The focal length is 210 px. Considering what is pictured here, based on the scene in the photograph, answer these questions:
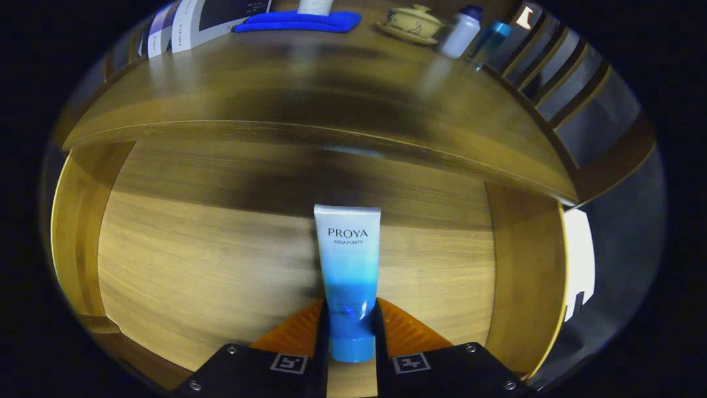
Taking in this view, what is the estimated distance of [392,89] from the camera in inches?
4.53

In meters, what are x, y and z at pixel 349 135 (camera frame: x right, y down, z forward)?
(-0.002, -0.031, 0.087)

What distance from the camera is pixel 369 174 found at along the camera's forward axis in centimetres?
22.2

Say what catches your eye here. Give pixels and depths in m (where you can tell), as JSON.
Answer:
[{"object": "lidded cup", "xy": [413, 21]}, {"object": "open drawer", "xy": [187, 256], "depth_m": 0.147}, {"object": "tube", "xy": [348, 276], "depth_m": 0.115}, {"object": "white bottle", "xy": [461, 32]}, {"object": "countertop", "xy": [318, 93], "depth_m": 0.097}, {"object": "blue mat", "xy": [295, 22]}]

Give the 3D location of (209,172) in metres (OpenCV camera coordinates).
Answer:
(-0.149, -0.035, 0.186)

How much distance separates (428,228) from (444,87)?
0.158m

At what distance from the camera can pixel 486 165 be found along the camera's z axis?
101 millimetres

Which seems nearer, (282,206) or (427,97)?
(427,97)

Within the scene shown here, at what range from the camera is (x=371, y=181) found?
0.721ft

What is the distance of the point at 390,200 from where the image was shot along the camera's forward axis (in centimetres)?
21.6

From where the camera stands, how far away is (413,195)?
0.226 meters

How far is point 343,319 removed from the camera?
0.373ft

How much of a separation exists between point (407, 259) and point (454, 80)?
0.208 meters

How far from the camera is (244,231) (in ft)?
0.563

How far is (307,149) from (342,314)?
181 mm

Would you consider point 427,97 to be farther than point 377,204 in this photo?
No

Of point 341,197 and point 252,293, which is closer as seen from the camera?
point 252,293

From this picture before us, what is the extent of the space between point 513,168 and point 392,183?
13.2cm
